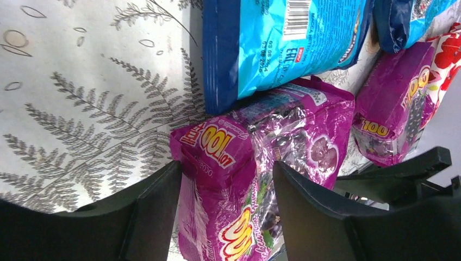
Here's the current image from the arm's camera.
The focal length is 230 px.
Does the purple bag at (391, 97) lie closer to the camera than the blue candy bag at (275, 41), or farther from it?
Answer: Farther
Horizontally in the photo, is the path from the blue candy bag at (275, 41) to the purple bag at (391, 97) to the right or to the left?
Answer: Right
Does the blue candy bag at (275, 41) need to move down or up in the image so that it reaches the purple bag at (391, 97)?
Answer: Down
